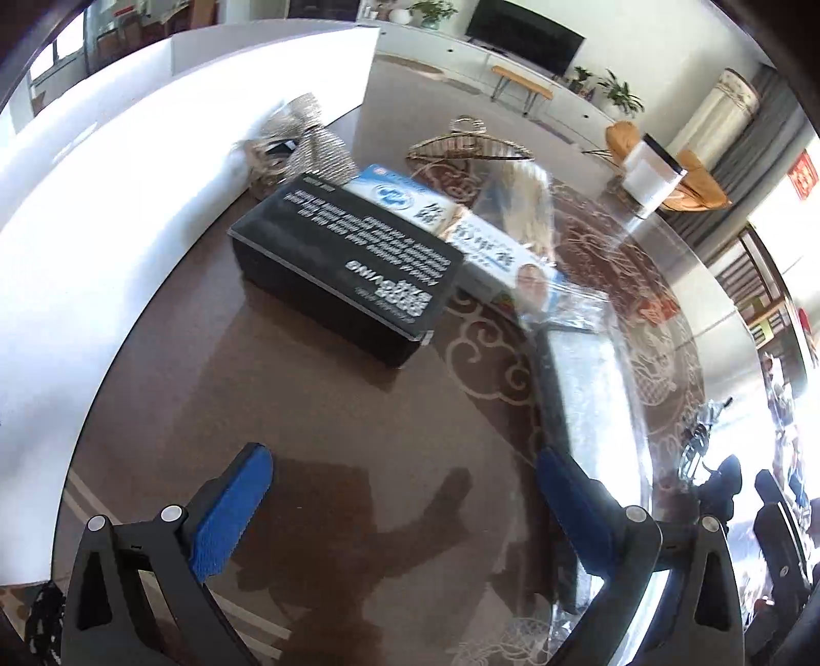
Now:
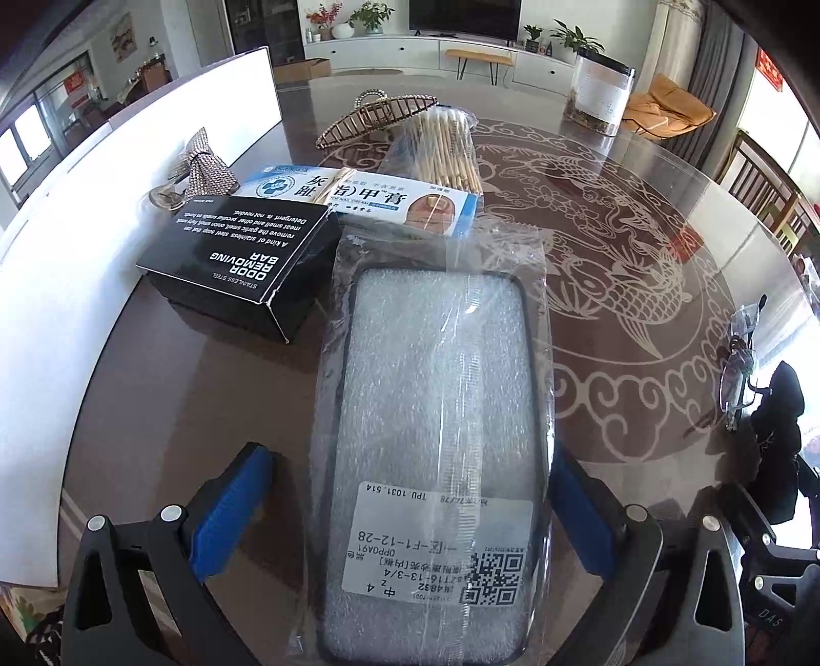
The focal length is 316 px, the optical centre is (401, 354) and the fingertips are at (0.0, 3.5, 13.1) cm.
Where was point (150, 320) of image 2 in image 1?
[200, 291]
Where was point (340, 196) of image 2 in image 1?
[459, 238]
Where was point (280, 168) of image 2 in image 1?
[393, 176]
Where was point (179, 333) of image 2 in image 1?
[242, 316]
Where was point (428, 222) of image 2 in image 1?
[531, 293]
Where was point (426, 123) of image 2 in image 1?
[517, 176]
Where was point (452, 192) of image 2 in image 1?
[546, 266]
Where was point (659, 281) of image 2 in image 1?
[658, 370]
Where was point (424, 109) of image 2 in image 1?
[514, 159]
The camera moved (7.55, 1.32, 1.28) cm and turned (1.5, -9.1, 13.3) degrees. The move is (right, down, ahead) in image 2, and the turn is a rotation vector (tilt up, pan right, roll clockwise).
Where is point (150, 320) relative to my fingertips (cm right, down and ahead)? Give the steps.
In image 1: (200, 291)
Lens distortion: too large to triangulate
Depth by eye ≈ 14.6 cm
Right of the camera ≈ -15.3 cm
Down from the camera ≈ -2.1 cm
Offset = (right, down, depth) - fingertips = (-15.3, -2.1, 14.6) - (0.0, 3.5, 13.1) = (-15.3, -5.6, 1.5) cm
Is that point where the fingertips would close? no
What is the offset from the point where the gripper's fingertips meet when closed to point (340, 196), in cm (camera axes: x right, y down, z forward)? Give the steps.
In image 1: (459, 238)
Lens distortion: large, but it mostly cancels out here
Corrected for the turn = (459, 238) rotated by (-1.5, 9.1, -13.3) degrees = (483, 227)
Shift in x = 483 - 340 = 143 px
Pixels from centre = 483 - 401 = 82 px
Depth = (focal length * move right - pixels from centre * move ahead) / shift = (316 * 7.55 - 82 * 1.28) / 143 = (2385.8 - 104.96) / 143 = 2280.84 / 143 = 15.9 cm
Right of the camera ≈ -3.5 cm
Down from the camera ≈ -8.9 cm
Offset = (right, down, depth) - fingertips = (-3.5, -8.9, 15.9) - (0.0, 3.5, 13.1) = (-3.5, -12.4, 2.8) cm
Is that point where the fingertips would close? no
